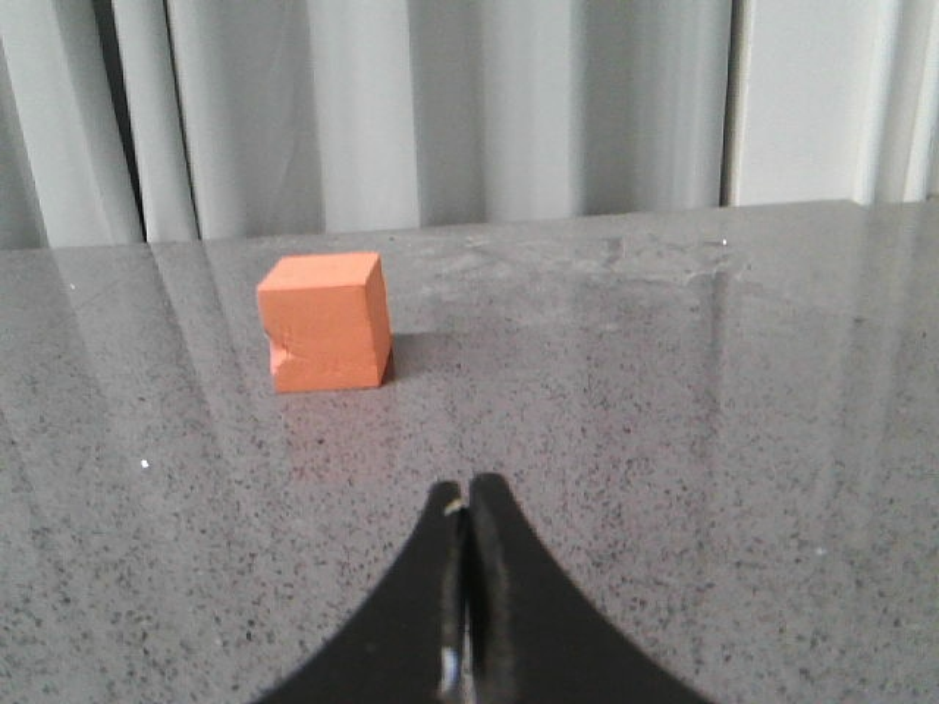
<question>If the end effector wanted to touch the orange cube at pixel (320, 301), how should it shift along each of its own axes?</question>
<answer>Left by 3.2 in; down by 1.9 in; forward by 10.6 in.</answer>
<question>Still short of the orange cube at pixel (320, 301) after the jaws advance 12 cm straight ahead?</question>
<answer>Yep.</answer>
